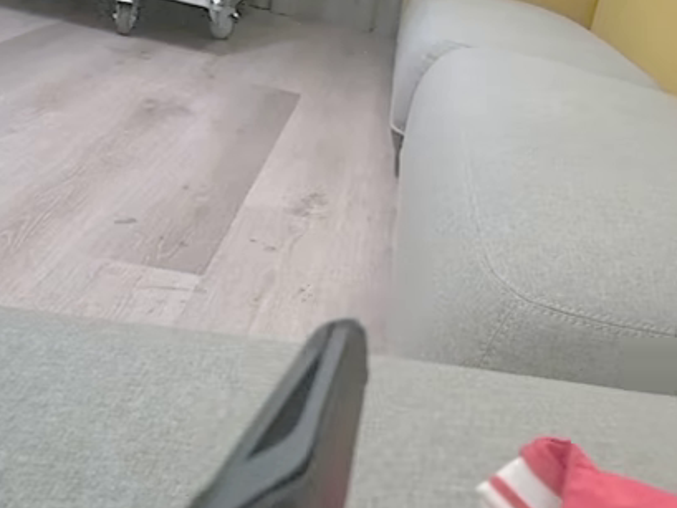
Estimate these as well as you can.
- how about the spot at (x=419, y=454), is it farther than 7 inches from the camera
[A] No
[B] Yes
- B
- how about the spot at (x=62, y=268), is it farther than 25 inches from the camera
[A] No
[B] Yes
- B
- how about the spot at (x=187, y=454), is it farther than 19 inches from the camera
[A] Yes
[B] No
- B
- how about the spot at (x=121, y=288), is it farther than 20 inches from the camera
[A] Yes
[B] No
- A
